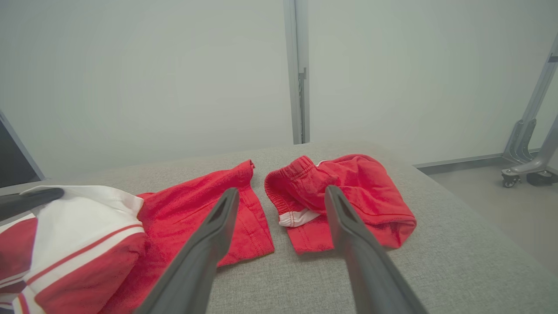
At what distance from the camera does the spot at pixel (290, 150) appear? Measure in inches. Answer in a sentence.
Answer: The spot at pixel (290, 150) sits 18.9 inches from the camera.
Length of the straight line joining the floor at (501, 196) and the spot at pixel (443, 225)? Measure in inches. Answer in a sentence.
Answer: The segment joining the floor at (501, 196) and the spot at pixel (443, 225) has a length of 39.2 inches.
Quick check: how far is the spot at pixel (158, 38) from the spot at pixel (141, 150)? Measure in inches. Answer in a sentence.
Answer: The distance of the spot at pixel (158, 38) from the spot at pixel (141, 150) is about 15.0 inches.
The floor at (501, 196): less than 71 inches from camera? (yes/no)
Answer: Yes
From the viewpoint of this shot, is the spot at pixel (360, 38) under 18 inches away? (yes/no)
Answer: No
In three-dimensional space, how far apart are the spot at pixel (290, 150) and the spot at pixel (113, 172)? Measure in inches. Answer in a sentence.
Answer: A straight line from the spot at pixel (290, 150) to the spot at pixel (113, 172) would be 15.1 inches long.
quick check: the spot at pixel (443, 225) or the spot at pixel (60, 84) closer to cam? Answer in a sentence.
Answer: Between the spot at pixel (60, 84) and the spot at pixel (443, 225), the nearer to the camera turns out to be the spot at pixel (443, 225).
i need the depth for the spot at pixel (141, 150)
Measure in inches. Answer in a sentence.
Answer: The depth of the spot at pixel (141, 150) is 30.8 inches.
